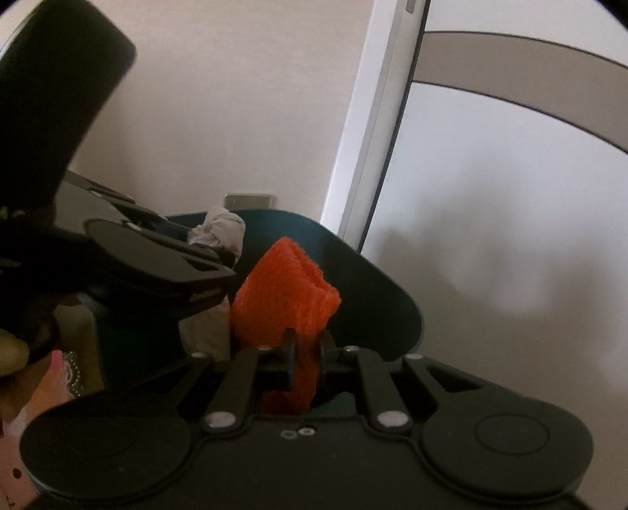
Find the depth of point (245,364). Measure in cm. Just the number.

8.7

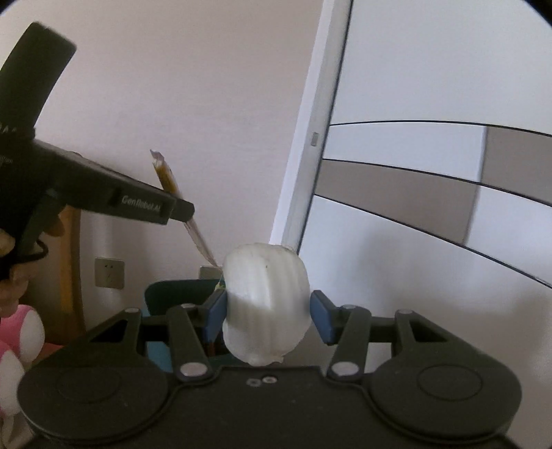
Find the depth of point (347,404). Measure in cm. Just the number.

4.5

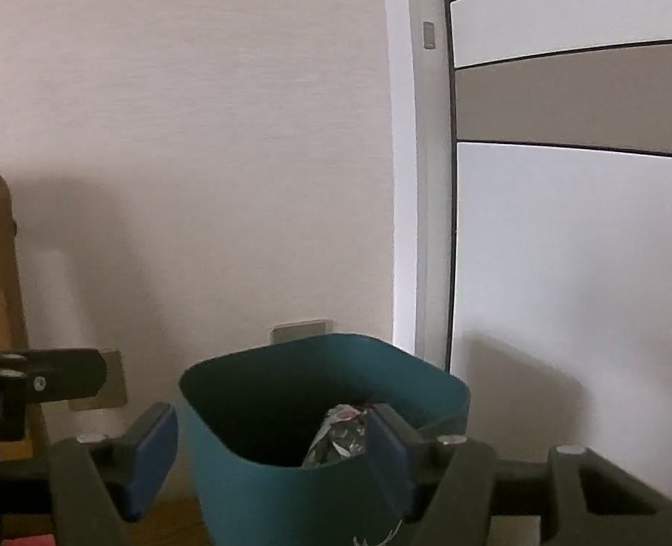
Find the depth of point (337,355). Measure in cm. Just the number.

69.5

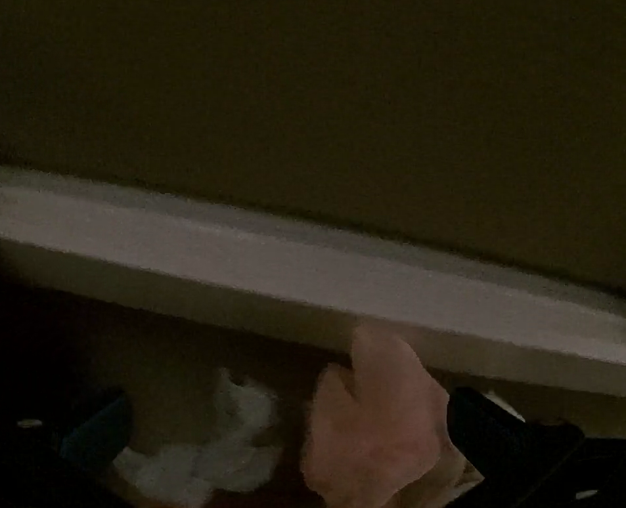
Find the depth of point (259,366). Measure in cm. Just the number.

34.4

